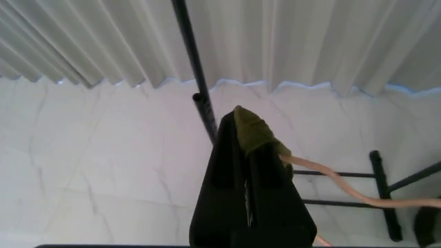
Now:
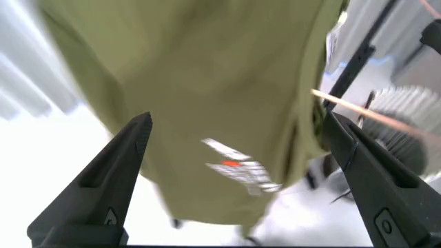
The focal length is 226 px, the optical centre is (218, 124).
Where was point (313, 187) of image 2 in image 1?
[394, 238]
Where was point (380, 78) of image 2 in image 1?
out of view
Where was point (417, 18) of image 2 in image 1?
out of view
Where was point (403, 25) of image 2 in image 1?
out of view
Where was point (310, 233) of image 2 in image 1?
out of view
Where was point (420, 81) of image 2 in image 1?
out of view
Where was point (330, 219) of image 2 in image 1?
out of view
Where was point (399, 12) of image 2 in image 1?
out of view
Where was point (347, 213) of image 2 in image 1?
out of view
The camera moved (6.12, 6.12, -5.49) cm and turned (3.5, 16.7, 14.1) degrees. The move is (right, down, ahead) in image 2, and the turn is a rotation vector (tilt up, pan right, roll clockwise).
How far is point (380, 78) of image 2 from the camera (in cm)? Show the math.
In image 1: out of view, so can't triangulate
Estimated depth ≈ 160.4 cm
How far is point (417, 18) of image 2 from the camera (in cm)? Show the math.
In image 1: out of view, so can't triangulate
Estimated depth ≈ 140.2 cm
